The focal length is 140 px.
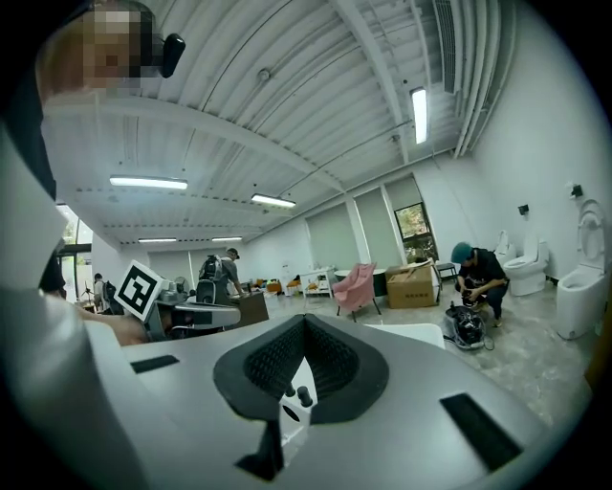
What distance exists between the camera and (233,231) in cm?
499.5

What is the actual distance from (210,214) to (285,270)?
10.264ft

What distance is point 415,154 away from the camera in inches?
94.92

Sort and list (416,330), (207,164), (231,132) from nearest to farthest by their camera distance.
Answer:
(416,330)
(231,132)
(207,164)

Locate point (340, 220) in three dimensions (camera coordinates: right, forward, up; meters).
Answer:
(1.080, 4.147, 0.688)

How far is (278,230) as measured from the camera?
5499mm

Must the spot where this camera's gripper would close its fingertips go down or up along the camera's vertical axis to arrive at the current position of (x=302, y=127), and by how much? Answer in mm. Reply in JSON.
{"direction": "up", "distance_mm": 1704}

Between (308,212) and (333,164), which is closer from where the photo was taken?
(333,164)

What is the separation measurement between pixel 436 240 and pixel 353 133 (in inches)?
111.59

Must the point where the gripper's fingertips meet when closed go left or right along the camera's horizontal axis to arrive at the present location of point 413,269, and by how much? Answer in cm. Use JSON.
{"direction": "right", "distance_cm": 172.2}

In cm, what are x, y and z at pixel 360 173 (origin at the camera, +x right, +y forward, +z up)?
(142.1, 327.0, 175.9)

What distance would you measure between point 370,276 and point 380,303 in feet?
2.709

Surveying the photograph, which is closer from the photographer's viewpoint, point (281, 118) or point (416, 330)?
point (416, 330)

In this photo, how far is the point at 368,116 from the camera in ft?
5.231

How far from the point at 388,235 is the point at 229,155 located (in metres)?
3.803

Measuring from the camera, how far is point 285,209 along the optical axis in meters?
4.607

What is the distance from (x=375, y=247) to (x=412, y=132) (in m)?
2.734

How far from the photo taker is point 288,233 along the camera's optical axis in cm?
523.6

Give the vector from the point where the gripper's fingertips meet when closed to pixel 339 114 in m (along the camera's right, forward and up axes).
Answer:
(0.497, 1.450, 1.832)

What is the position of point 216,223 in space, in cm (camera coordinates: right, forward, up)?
(-293.6, 438.5, 68.6)

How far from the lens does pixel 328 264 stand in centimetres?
444.0

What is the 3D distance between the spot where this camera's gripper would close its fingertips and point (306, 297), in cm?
456.1

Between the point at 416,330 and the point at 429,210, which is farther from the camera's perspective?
the point at 429,210

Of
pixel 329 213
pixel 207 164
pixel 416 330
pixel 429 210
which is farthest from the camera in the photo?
pixel 329 213

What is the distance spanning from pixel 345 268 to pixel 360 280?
1632 mm

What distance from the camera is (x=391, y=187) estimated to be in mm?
3232

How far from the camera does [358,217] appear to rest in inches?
149.32
